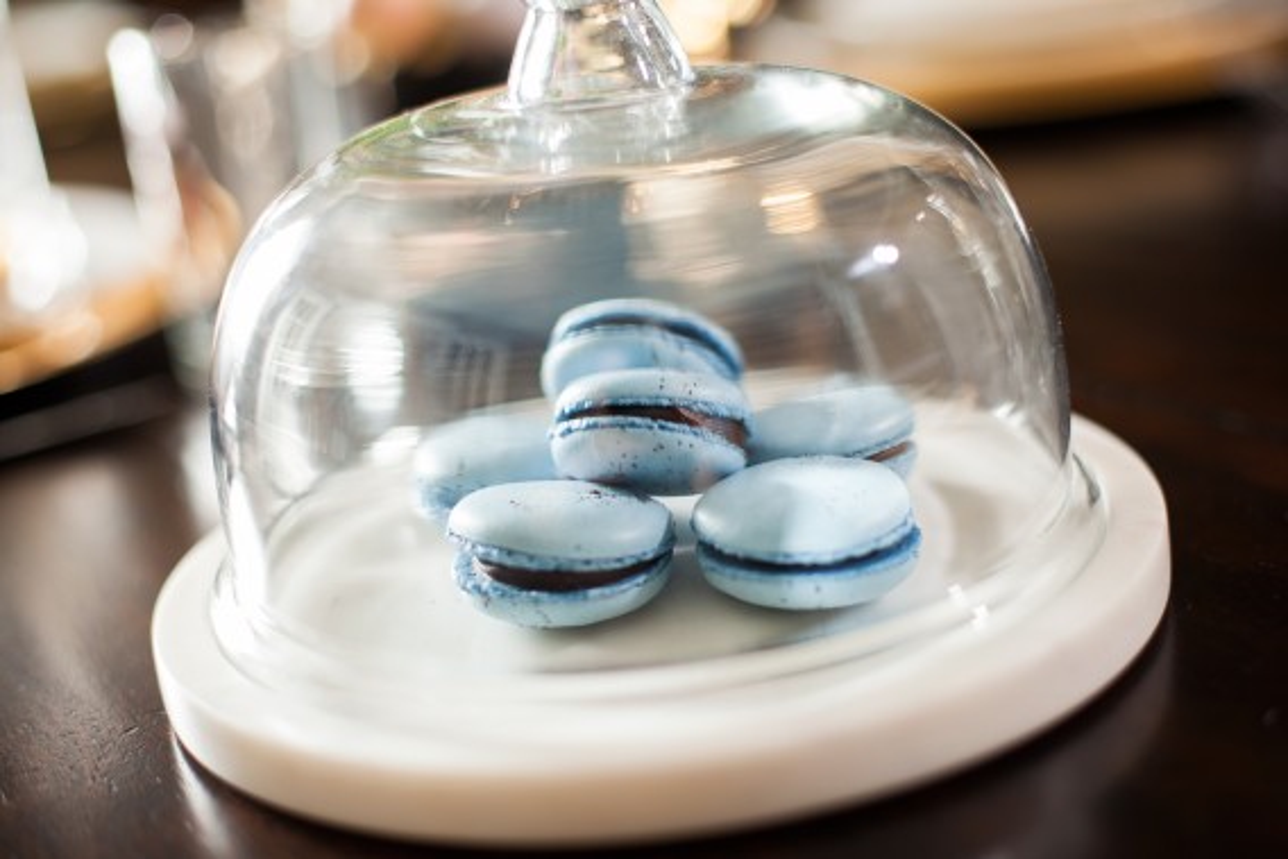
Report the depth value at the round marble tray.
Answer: 17.7 in
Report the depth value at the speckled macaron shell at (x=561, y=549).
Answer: 19.1 in
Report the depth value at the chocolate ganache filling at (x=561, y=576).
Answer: 19.2 in
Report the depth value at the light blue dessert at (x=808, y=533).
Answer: 19.0 in
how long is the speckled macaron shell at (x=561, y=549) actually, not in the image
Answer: 1.7 in
